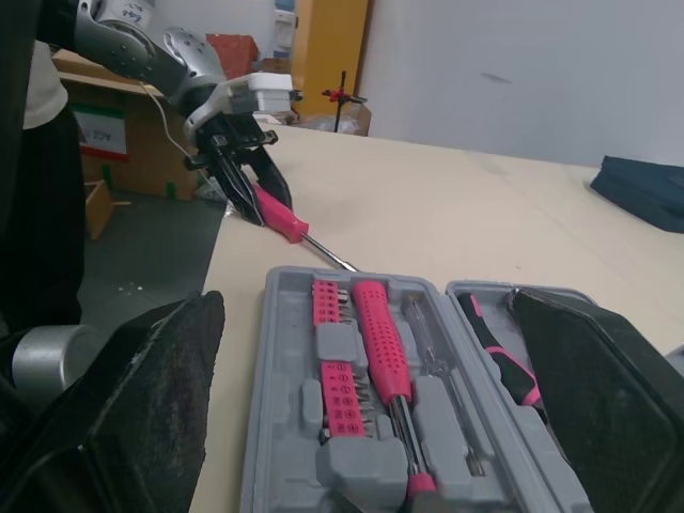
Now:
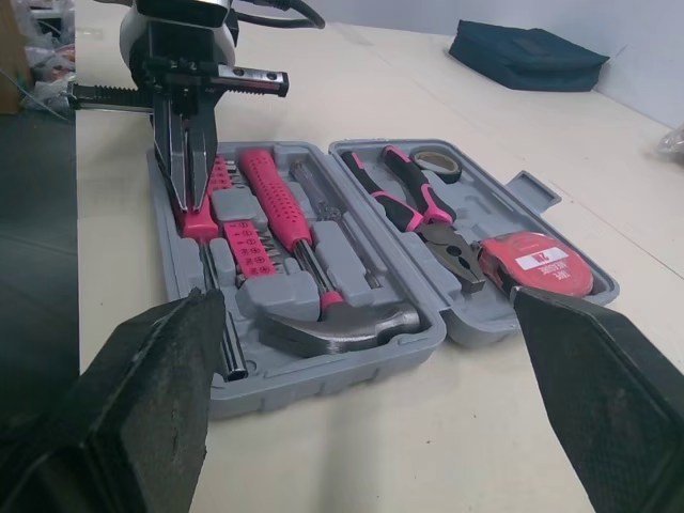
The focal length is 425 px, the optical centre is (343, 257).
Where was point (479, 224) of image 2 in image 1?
hidden
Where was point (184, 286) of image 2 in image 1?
[265, 434]
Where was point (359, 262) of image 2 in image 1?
[462, 437]
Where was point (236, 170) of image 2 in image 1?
[347, 301]
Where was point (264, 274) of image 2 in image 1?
[351, 434]
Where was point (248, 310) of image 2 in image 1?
[325, 477]
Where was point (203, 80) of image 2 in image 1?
moved
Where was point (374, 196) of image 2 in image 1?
[490, 351]
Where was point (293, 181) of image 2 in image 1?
[403, 320]
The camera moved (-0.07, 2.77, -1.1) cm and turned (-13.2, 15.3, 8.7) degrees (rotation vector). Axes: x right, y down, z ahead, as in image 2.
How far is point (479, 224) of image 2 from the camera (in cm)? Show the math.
Same point in image 1: hidden, so can't triangulate
Depth ≈ 27.9 cm
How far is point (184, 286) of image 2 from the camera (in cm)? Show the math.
Same point in image 1: (265, 434)
Lens distortion: small
Without the rotation = (265, 434) rotated by (13.2, -15.3, -8.7) degrees = (171, 355)
Parallax in y = 355 - 286 = 69 px
Pixels from centre = 355 - 257 = 98 px
Depth = (focal length * move down - pixels from centre * move ahead) / parallax = (425 * 2.77 - 98 * (-1.1)) / 69 = (1177.25 - (-107.8)) / 69 = 1285.05 / 69 = 18.6 cm
